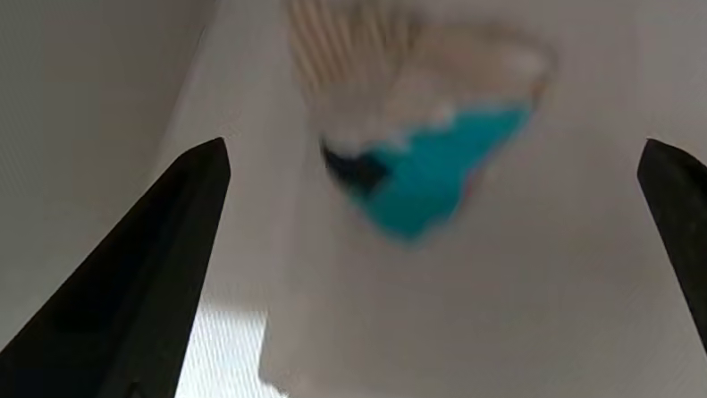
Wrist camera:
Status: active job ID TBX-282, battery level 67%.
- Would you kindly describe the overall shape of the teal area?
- Roughly triangular
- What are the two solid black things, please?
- The gripper's fingers
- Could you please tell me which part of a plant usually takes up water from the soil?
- The roots usually take up water from the soil.
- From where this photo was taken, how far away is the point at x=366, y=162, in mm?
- Somewhere near 212 mm.
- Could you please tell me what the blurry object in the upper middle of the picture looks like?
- It looks like a torn scrap of cardboard.
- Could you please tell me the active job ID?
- The active job ID is TBX-282.
